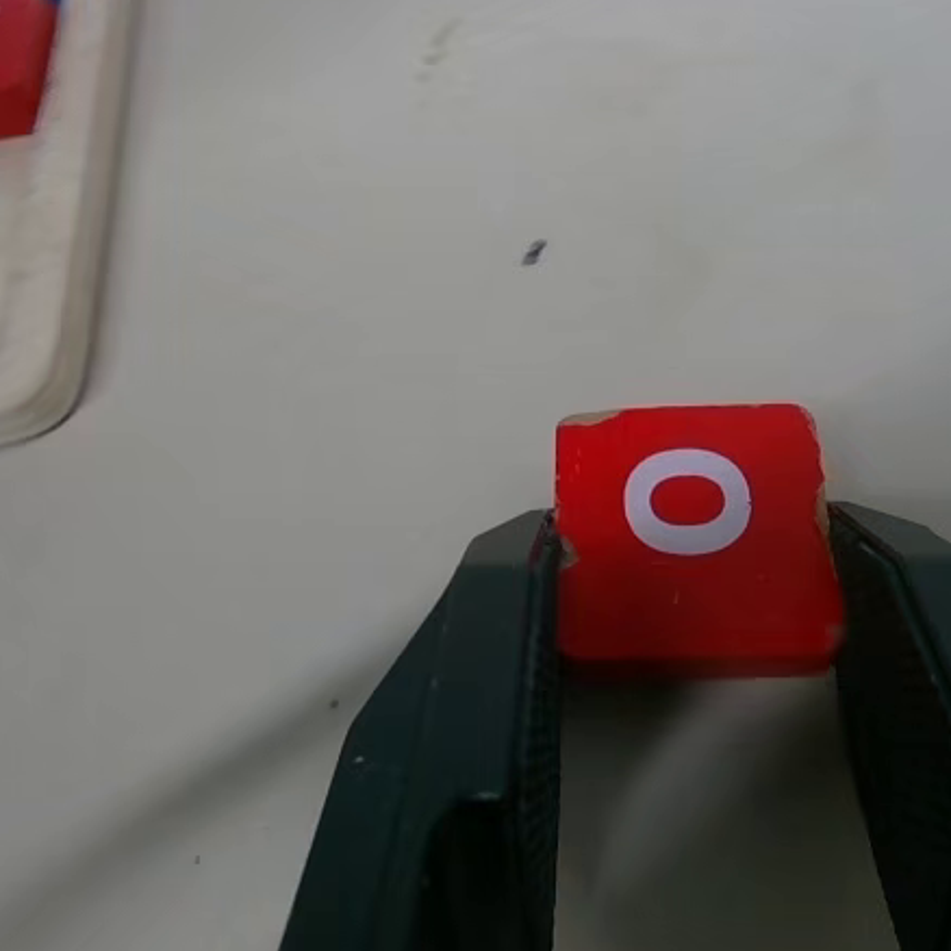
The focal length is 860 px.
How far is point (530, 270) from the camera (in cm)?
13.0
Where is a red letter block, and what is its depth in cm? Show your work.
Location: (691, 506)
Opposite edges: (694, 406), (702, 676)
Span in pixels = √((702 - 694)² + (676 - 406)²) = 270 px
Actual span ≈ 3.1 cm
Distance = focal length · actual span / span in pixels = 860 · 3.1 / 270 = 9.9 cm
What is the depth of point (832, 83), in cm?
14.8
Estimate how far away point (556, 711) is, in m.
0.085
